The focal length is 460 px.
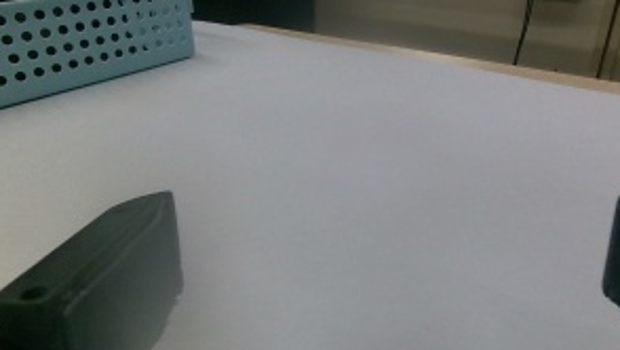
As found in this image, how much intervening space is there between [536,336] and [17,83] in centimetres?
43.5

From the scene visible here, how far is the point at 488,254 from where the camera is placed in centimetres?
21.2

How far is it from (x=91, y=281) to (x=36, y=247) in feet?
0.671

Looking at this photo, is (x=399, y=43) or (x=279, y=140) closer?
(x=279, y=140)

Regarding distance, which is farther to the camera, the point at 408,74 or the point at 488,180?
the point at 408,74

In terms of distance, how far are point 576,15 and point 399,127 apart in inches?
49.78

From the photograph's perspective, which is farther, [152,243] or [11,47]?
[11,47]

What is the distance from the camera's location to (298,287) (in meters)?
0.202

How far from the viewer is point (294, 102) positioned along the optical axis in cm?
39.5

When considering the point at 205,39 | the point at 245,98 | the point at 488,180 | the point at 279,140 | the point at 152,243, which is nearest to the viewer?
the point at 152,243

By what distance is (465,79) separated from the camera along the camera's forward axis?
0.427 m

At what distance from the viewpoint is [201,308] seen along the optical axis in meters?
0.196

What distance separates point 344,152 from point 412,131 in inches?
2.35

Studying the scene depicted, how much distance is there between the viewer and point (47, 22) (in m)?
0.412

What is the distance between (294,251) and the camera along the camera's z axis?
224 mm

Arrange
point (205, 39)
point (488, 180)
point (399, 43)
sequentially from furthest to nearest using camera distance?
point (399, 43)
point (205, 39)
point (488, 180)

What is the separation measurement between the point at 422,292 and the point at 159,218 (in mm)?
140

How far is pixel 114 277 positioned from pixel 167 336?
12.7 centimetres

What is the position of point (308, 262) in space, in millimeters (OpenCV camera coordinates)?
(0, 41, 216)

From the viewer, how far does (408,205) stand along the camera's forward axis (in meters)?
0.252

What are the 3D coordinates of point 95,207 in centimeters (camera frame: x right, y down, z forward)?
(-12.0, 1.8, 26.8)

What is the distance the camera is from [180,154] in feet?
1.048

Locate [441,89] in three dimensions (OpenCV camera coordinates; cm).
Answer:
(11.9, -7.7, 40.4)
